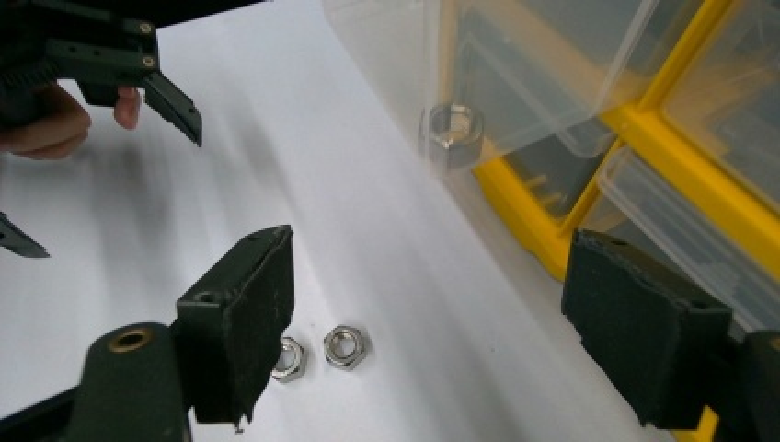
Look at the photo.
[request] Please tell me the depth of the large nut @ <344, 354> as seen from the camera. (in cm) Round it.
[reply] 23 cm.
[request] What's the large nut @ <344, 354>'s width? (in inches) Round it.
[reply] Close to 1 in.
